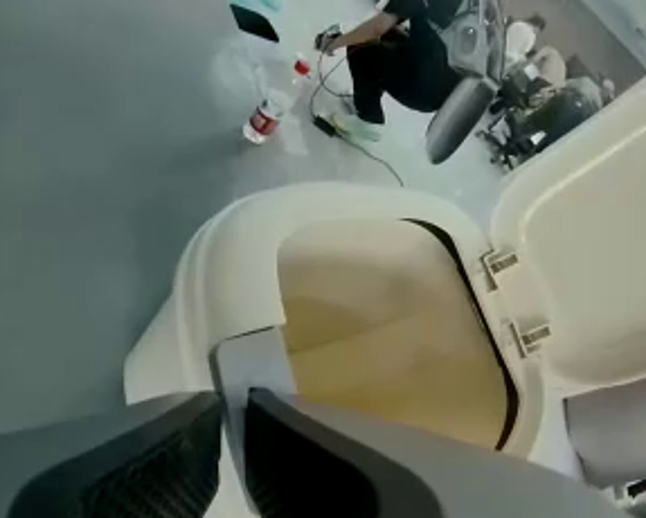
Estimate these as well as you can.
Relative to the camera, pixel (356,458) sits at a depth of 2.9 in.
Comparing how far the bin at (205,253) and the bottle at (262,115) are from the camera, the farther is the bottle.
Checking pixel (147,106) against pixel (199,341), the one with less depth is pixel (199,341).
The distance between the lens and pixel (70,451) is 2.2 in.
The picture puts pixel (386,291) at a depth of 13.7 in.
